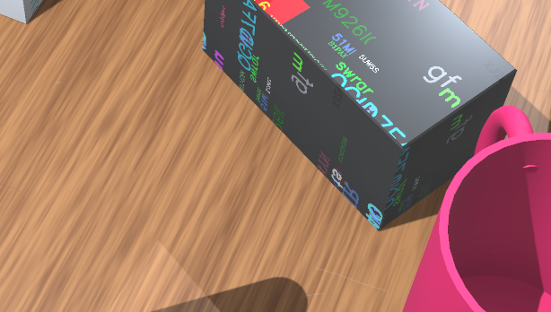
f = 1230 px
distance camera to the box @ <352, 60>: 51.1 cm
depth at the spot at <216, 11>: 55.7 cm
depth to the mug @ <535, 238>: 50.2 cm
